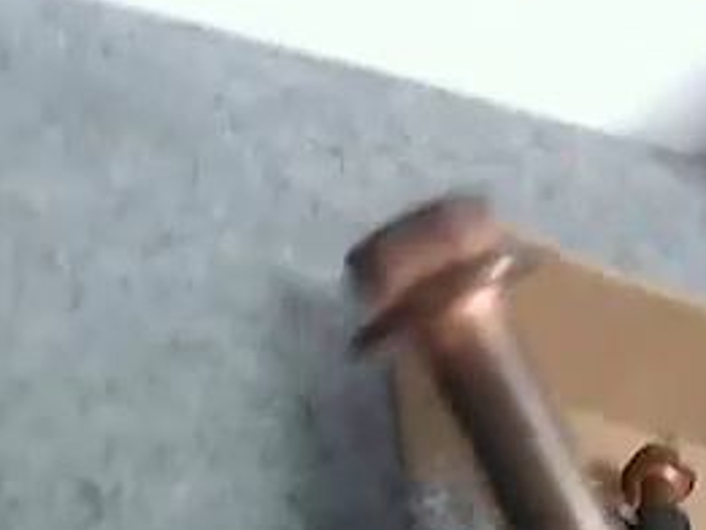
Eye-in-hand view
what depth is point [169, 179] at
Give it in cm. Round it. The depth is 36 cm.
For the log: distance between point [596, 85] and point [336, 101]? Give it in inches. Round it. Looks like 5 in.
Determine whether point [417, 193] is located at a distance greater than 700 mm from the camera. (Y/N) N.
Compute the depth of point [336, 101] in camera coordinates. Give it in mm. 446 mm, roughly.
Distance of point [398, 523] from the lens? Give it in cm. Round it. Looks like 29 cm.
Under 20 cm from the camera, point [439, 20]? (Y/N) N.
